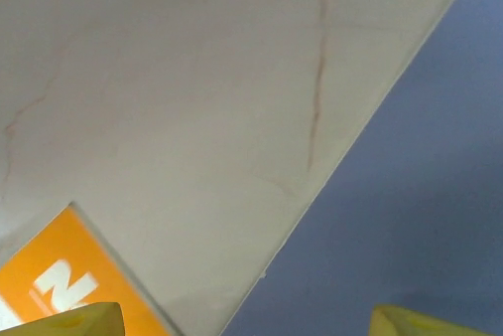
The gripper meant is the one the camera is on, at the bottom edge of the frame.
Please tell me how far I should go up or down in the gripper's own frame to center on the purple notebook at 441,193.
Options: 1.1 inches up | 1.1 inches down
1.1 inches up
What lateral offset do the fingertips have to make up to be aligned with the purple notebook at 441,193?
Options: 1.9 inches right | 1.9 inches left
1.9 inches right
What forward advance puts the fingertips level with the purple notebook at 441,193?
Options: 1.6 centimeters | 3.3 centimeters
1.6 centimeters
